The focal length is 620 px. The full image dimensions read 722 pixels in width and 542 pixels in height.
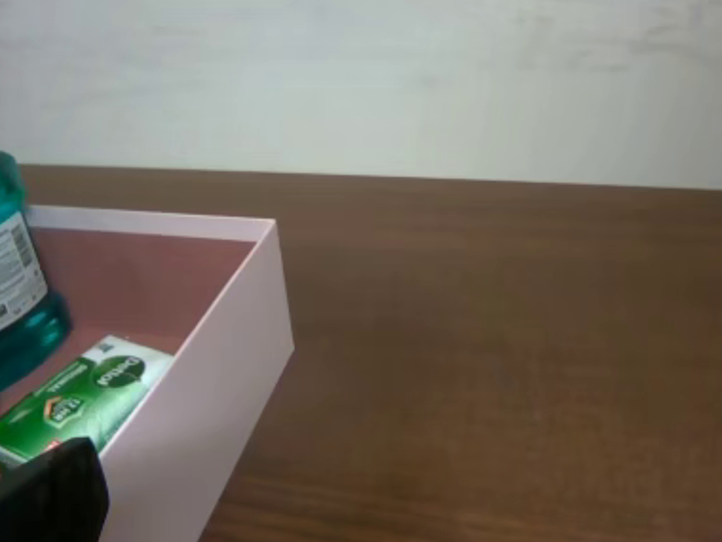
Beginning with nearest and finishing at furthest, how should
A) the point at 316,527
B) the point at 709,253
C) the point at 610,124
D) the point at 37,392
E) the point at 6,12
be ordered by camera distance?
the point at 316,527, the point at 37,392, the point at 709,253, the point at 610,124, the point at 6,12

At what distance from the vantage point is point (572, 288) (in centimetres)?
43.7

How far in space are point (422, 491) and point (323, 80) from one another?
16.45 inches

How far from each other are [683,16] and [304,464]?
467 mm

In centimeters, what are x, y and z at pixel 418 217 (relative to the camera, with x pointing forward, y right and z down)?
(54.6, 5.3, -4.8)

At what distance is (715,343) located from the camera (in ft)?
1.233

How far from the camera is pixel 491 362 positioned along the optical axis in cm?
37.4

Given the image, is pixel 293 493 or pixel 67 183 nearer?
pixel 293 493

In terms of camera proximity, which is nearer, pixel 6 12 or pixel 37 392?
pixel 37 392

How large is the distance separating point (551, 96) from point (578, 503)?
38.7 cm

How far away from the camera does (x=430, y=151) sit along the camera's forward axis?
0.605 m

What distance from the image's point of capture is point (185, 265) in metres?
0.383

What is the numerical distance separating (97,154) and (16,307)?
0.358 meters

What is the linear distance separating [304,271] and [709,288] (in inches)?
11.73

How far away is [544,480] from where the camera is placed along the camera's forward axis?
11.76 inches

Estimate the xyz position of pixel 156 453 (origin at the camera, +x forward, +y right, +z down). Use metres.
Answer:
(0.238, -0.076, 0.068)

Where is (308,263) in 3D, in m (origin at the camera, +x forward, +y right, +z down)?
(0.489, -0.040, -0.006)

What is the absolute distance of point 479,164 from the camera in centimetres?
60.1

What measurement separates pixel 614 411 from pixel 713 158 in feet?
1.104

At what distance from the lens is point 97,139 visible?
67.9cm

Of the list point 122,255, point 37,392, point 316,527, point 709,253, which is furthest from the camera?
point 709,253

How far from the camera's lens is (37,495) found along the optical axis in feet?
0.265

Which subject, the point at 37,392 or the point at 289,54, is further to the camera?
the point at 289,54
